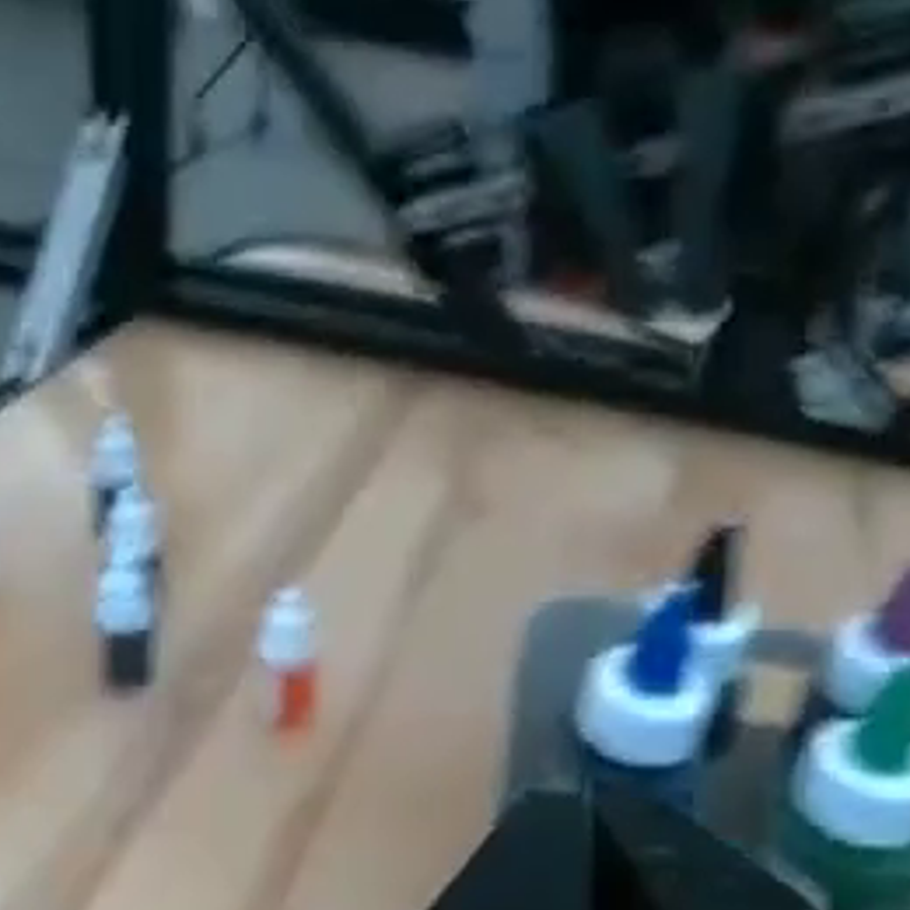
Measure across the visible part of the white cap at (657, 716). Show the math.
True size ≈ 2.9 cm
Edges: (582, 691), (705, 732)
Apparent size = √((705 - 582)² + (732 - 691)²) = 130 px
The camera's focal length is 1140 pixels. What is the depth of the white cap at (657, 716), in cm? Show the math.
Depth = focal length · true size / apparent size = 1140 · 2.9 / 130 = 25.4 cm
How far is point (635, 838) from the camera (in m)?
0.088
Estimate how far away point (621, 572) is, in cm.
49.3
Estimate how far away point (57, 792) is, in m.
0.343
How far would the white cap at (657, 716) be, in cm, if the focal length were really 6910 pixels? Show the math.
Depth = focal length · true size / apparent size = 6910 · 2.9 / 130 = 154.1 cm
